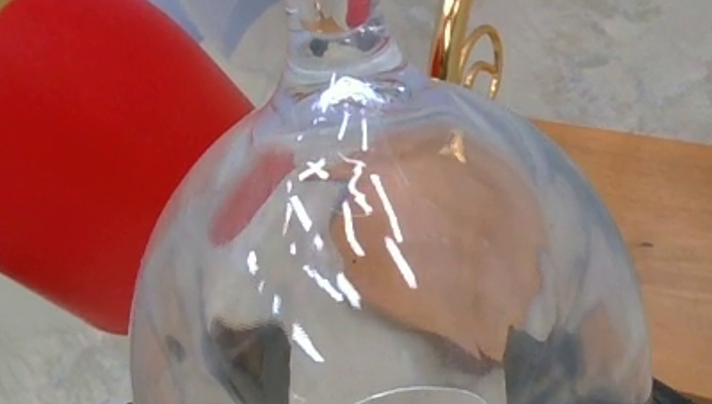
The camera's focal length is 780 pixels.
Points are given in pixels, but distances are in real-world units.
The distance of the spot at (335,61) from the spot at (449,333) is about 33 millimeters.
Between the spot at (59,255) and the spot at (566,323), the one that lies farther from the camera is the spot at (59,255).
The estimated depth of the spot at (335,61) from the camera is 88 millimeters.
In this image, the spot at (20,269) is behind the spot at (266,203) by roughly 110 millimeters.
